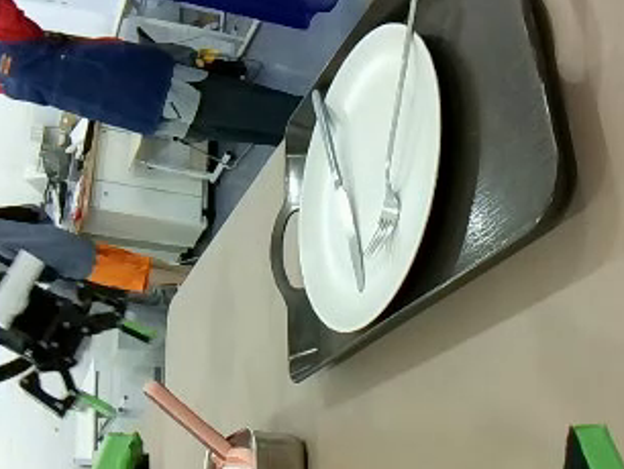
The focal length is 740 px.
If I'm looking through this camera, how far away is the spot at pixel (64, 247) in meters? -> 4.08 m.
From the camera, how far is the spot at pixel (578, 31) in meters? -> 0.41 m.
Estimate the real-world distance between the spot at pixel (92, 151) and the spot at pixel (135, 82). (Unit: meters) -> 2.25 m.
